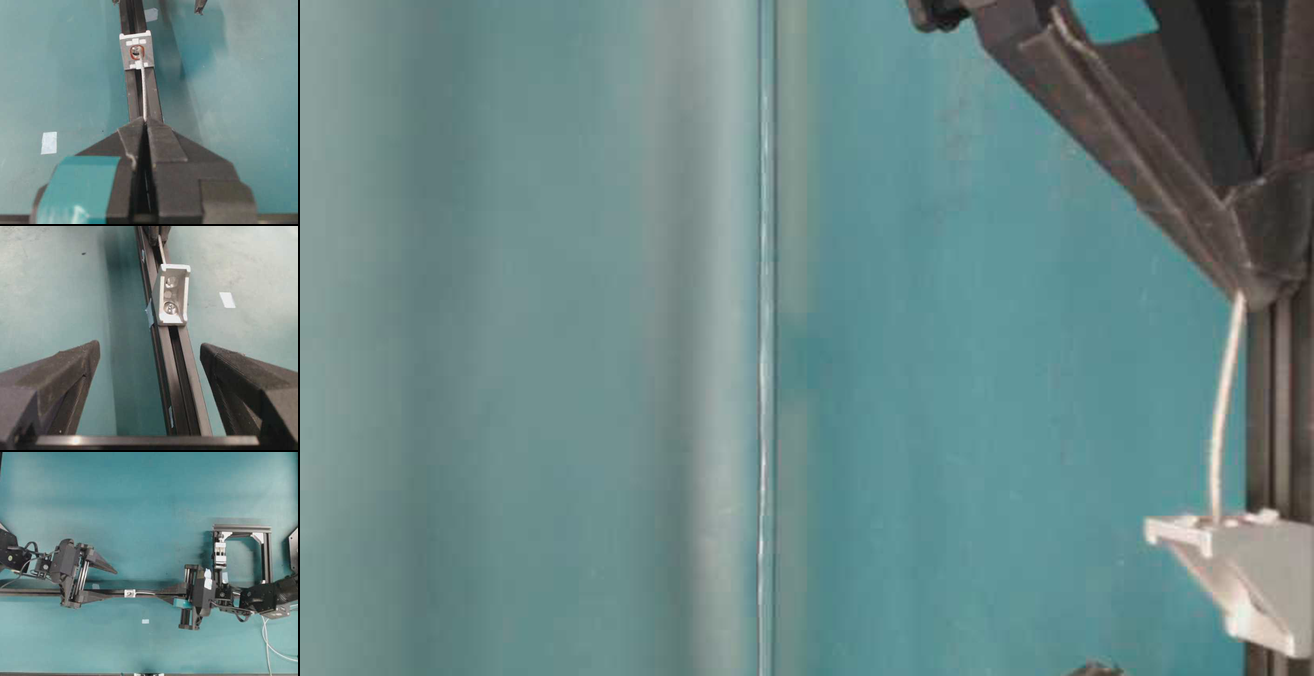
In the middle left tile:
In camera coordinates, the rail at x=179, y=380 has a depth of 0.17 metres.
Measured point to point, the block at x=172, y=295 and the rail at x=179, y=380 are 0.06 metres apart.
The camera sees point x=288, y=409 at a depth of 0.09 metres.
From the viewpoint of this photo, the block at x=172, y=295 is 0.20 metres away.
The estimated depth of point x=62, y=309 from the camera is 0.23 metres.
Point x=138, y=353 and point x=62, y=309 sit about 0.07 metres from each other.
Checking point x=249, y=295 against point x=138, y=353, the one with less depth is point x=138, y=353.
